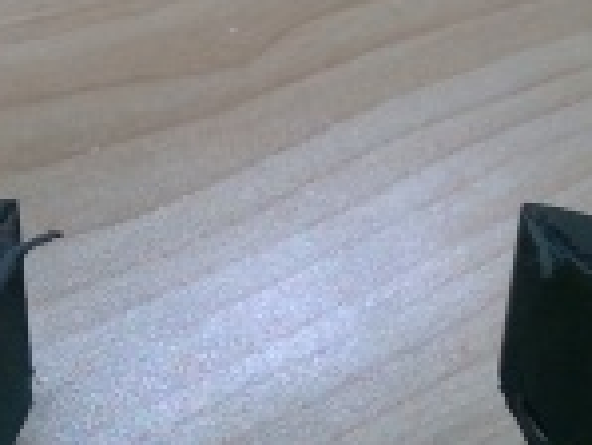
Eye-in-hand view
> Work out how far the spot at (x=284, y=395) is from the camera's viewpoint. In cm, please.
Around 12.4 centimetres.
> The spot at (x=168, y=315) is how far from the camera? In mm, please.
Around 125 millimetres.
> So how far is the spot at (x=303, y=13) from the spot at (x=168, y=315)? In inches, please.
Around 2.8 inches.
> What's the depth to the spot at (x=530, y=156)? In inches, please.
Around 6.5 inches.
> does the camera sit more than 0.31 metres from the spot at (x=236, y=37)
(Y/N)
N.
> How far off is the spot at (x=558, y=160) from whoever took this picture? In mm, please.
Around 168 millimetres.
